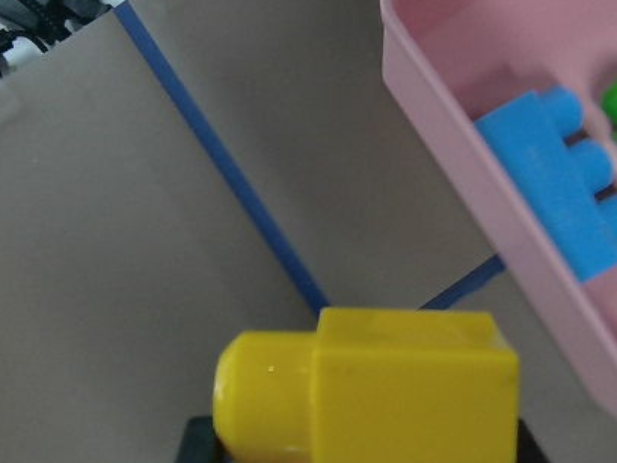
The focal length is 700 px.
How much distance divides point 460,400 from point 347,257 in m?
0.252

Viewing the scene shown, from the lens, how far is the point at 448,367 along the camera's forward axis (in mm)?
127

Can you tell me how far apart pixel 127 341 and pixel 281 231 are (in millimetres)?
103

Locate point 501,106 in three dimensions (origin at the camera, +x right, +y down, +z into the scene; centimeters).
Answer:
(10.2, -6.6, 36.7)

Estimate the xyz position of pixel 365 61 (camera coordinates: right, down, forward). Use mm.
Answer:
(32, -94, 383)

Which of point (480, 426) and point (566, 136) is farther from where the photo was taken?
point (566, 136)

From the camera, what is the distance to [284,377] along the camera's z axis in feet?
0.447

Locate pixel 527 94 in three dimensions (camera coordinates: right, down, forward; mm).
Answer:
(114, -71, 361)

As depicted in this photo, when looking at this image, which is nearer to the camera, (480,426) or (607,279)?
(480,426)

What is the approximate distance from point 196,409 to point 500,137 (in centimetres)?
21.5

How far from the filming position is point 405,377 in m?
0.128

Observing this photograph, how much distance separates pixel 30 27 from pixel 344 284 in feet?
0.970

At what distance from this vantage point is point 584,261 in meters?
0.356

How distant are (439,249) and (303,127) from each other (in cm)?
9.9

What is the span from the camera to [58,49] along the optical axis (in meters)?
0.394

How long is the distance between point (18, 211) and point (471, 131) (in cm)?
25.2

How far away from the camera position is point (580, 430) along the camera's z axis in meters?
0.368

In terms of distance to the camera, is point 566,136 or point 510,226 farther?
point 566,136

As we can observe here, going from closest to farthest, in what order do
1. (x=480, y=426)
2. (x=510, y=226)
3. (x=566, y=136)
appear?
(x=480, y=426)
(x=510, y=226)
(x=566, y=136)

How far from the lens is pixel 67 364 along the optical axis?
1.267ft

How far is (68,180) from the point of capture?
390 millimetres

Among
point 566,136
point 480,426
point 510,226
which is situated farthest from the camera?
point 566,136

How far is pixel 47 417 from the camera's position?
0.386 meters
